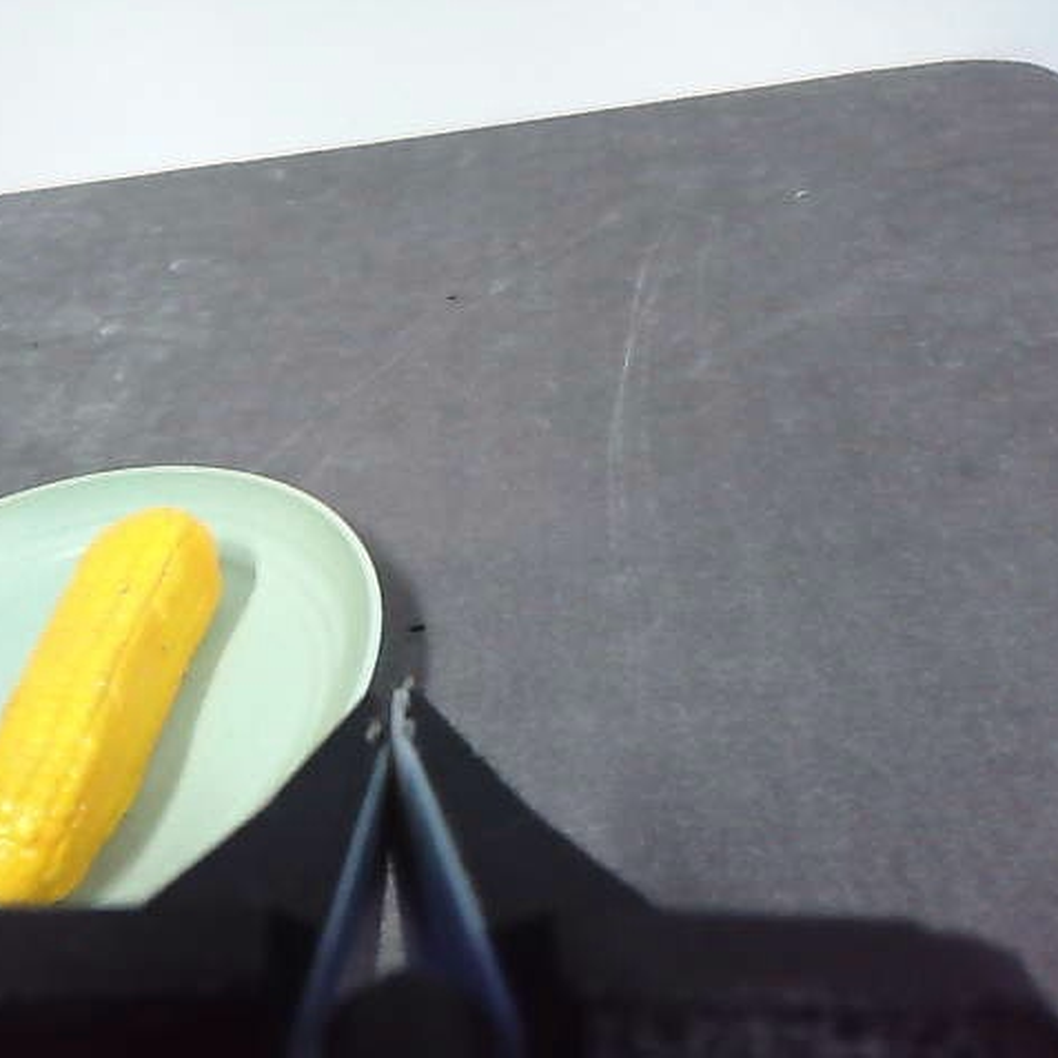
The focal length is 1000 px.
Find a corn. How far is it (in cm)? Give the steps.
Pixel: (87, 713)
Edge pixels: (23, 677), (157, 737)
Apparent size = √((157 - 23)² + (737 - 677)²) = 147 px
Real size ≈ 3.9 cm
Depth = focal length · real size / apparent size = 1000 · 3.9 / 147 = 26.5 cm
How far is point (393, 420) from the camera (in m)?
0.420
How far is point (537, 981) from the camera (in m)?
0.062
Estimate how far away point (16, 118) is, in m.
0.760
